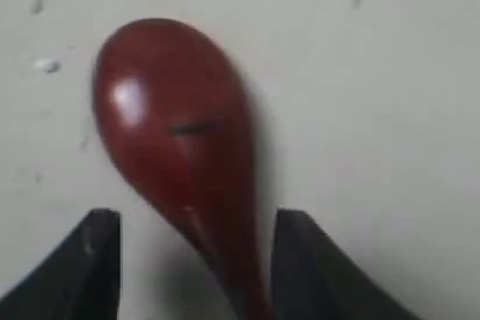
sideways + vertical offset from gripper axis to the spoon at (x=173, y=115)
0.006 meters left, then 0.020 meters up

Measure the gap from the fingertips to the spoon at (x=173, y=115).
roughly 0.033 meters

